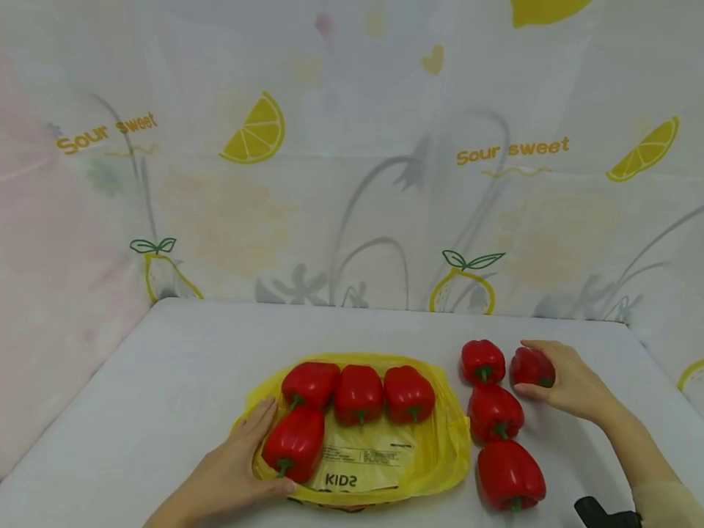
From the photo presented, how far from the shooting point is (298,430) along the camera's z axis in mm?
438

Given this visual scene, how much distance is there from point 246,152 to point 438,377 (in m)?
0.46

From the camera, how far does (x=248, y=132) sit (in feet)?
1.68

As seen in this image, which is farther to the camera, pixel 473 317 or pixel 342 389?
pixel 473 317

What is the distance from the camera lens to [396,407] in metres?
0.48

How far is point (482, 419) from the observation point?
45.5 centimetres

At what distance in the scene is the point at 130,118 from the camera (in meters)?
0.54

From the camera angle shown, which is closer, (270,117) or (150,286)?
(270,117)

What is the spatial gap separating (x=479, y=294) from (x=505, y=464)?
339 millimetres

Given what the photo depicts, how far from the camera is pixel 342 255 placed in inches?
25.33

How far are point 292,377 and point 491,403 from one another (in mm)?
285

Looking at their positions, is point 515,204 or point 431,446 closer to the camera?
point 431,446

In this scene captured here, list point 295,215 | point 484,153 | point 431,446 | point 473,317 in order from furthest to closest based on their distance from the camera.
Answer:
point 473,317, point 295,215, point 484,153, point 431,446

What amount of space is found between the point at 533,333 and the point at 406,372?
1.076 ft

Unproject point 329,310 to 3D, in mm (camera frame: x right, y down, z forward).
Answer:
(-44, 107, 717)

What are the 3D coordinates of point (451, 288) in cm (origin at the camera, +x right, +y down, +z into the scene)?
(19.6, 5.4, 66.5)

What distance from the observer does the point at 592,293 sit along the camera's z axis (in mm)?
635

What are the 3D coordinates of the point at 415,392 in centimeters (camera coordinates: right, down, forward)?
(9.0, 20.3, 48.4)

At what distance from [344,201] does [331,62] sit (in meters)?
0.21

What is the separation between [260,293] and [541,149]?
1.881 ft

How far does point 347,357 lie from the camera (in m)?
0.54

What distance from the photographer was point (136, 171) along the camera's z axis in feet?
1.96

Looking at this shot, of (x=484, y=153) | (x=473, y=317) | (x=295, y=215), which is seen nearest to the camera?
(x=484, y=153)
